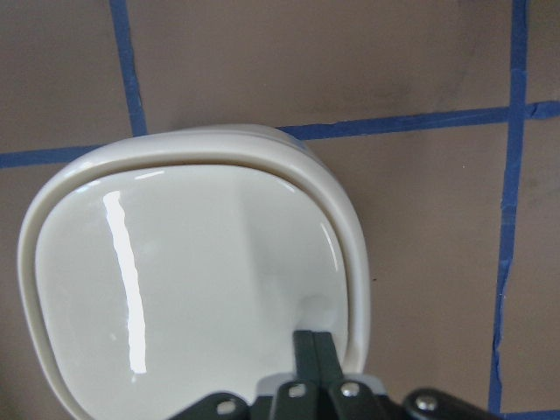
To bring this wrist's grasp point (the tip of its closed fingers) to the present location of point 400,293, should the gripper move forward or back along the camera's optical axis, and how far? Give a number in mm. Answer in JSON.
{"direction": "forward", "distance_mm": 132}

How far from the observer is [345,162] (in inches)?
10.50

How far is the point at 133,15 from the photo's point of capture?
9.60 inches

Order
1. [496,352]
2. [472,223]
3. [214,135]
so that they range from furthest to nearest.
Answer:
1. [496,352]
2. [472,223]
3. [214,135]

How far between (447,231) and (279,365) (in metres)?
0.171

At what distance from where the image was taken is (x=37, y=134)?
10.45 inches

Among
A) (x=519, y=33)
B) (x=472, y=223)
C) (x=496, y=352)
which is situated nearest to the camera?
(x=519, y=33)

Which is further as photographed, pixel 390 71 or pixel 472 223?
pixel 472 223

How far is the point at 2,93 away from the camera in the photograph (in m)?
0.258

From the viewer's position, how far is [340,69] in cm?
25.1

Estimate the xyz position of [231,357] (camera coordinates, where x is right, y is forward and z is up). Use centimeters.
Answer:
(-2.1, 15.9, -5.9)

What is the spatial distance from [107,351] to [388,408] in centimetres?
10.8

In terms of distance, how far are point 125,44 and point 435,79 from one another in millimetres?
193

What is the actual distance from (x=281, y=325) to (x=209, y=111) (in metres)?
0.157

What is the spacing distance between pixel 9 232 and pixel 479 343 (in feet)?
1.151

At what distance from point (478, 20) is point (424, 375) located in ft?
0.824

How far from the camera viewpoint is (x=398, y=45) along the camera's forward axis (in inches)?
9.70

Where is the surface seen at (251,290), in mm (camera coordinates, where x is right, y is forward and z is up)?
(-13, 151, -31)

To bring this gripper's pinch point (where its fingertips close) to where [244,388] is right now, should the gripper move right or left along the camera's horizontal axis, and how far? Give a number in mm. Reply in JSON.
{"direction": "left", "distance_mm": 27}

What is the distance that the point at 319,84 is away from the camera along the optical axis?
25.3 centimetres

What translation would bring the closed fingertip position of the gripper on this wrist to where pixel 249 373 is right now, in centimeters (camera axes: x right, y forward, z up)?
(-2.5, 0.1, -0.6)

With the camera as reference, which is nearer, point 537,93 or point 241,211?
point 241,211

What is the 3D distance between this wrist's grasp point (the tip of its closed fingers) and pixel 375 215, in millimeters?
138

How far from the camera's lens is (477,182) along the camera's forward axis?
0.881 ft

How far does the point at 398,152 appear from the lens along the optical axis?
0.264 m

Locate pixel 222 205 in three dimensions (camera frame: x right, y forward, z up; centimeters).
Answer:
(-2.2, 14.1, 0.1)
